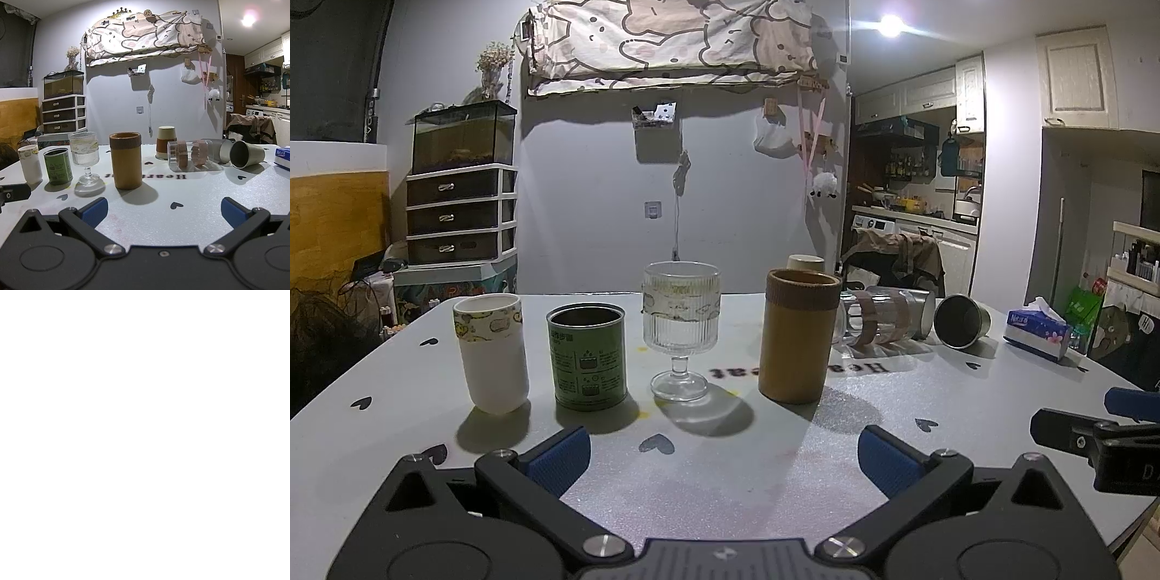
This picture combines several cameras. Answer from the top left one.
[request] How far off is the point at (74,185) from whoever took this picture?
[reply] 419 mm
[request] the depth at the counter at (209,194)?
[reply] 338 mm
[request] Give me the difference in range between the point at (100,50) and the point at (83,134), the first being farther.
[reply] 790 mm
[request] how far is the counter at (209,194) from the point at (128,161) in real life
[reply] 186 mm
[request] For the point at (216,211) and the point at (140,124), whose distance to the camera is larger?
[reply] the point at (140,124)
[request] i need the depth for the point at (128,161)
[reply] 374 mm
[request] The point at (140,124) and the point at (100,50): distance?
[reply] 697 mm
